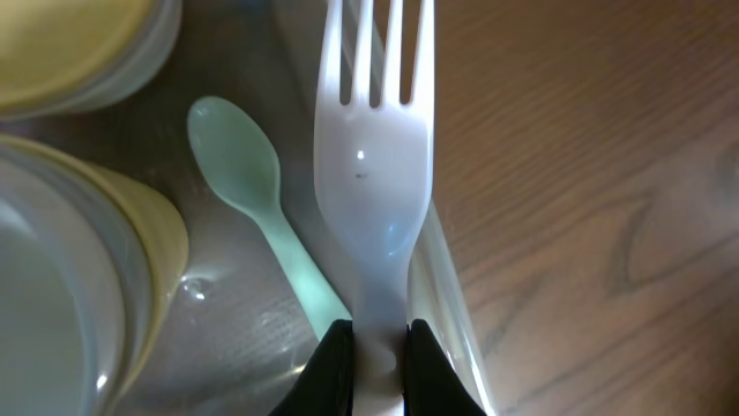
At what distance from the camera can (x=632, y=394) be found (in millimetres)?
233

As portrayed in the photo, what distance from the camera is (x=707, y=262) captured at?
0.787 feet

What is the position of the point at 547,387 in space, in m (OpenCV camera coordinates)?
(0.104, 0.106, 0.220)

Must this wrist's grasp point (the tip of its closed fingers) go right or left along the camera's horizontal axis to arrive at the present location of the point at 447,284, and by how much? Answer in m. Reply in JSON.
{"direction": "right", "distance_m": 0.042}

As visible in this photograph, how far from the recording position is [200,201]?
17.5cm

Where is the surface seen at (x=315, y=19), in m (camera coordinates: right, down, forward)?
(-0.027, -0.092, 0.181)

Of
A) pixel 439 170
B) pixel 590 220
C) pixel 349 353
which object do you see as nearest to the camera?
pixel 349 353

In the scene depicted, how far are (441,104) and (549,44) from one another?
7.4 centimetres

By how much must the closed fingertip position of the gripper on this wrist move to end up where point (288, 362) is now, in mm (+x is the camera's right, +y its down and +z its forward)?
(-41, 43, 92)

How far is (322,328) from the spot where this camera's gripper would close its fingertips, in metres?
0.100

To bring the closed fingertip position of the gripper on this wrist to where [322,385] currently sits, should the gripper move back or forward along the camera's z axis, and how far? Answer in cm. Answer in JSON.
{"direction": "back", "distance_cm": 3.0}

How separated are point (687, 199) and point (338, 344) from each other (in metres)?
0.260

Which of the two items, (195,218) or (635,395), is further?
(635,395)

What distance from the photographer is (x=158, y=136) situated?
16.9cm

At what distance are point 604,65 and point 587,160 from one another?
5.6 cm

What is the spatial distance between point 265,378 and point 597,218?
206mm

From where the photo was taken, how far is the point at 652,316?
23.3 centimetres

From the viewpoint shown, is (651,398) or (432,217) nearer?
(432,217)

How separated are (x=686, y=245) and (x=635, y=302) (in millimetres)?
51

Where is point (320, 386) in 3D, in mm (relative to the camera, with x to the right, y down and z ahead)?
(-9, 31, 64)

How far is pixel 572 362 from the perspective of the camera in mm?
222

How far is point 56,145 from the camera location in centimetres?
16.1

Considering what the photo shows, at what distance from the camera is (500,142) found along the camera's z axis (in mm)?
205

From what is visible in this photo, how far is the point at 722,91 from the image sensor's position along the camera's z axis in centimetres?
23.6

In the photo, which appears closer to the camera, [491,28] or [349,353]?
[349,353]

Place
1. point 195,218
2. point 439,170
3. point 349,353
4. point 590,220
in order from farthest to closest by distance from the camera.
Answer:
point 590,220, point 439,170, point 195,218, point 349,353

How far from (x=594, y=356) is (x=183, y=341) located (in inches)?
9.10
